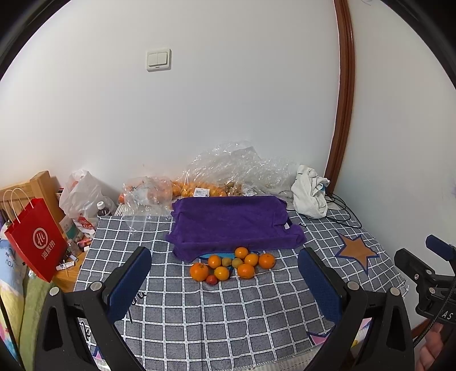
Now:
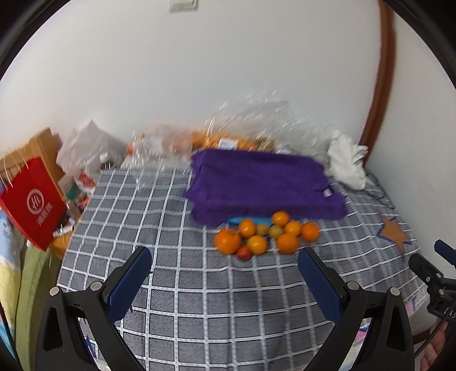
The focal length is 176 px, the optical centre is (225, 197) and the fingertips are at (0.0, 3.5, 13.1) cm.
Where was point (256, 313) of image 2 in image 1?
[222, 322]
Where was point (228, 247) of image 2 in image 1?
[199, 275]
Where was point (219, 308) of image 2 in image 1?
[194, 319]
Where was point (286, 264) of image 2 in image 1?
[246, 287]
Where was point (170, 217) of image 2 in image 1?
[157, 255]
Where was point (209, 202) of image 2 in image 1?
[185, 244]
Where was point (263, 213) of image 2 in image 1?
[229, 248]
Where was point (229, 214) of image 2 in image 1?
[202, 251]
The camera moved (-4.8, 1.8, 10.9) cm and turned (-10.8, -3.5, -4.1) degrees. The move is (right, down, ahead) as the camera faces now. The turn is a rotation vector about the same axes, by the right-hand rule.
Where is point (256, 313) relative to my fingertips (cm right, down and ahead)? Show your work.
In image 1: (222, 322)
Lens distortion: too large to triangulate
Depth by eye ≈ 21.4 cm
Right of the camera ≈ 4.6 cm
Down from the camera ≈ 16.9 cm
Offset = (right, down, depth) − fingertips = (4.6, 16.9, 21.4) − (0.0, 3.5, 13.1) = (4.6, 13.4, 8.3) cm
Is that point where the fingertips would close? no
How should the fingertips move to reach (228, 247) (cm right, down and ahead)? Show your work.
In image 1: (199, 275)
Lens distortion: too large to triangulate
Depth by eye ≈ 27.2 cm
Right of the camera = (x − centre x) × depth / focal length = (228 − 225) × 27.2 / 176 = 0.5 cm
Down from the camera = (y − centre y) × depth / focal length = (247 − 197) × 27.2 / 176 = 7.7 cm
Offset = (right, down, depth) − fingertips = (0.5, 7.7, 27.2) − (0.0, 3.5, 13.1) = (0.5, 4.2, 14.1) cm
Is that point where the fingertips would close? no
